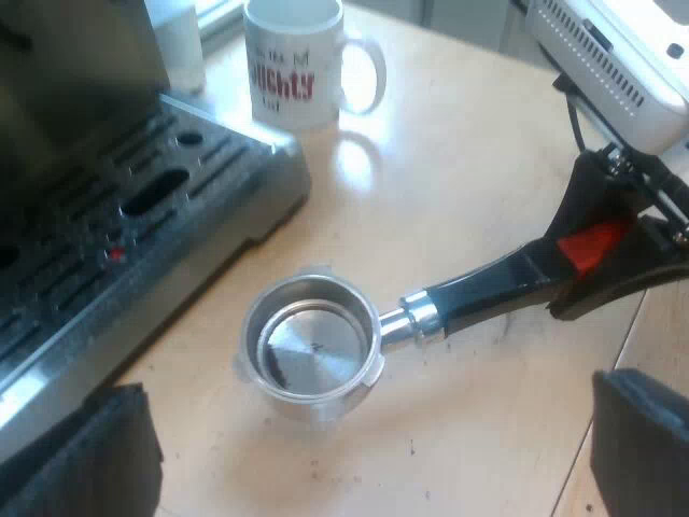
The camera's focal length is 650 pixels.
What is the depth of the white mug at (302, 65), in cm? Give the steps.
Real span ≈ 11.3 cm
Endpoints: (249, 65), (384, 65)
Span in the image = 384 - 249 = 135 px
Depth = focal length · real span / span in the image = 650 · 11.3 / 135 = 54.4 cm
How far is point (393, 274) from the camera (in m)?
0.467
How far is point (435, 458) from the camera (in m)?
0.373
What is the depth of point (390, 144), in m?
0.569
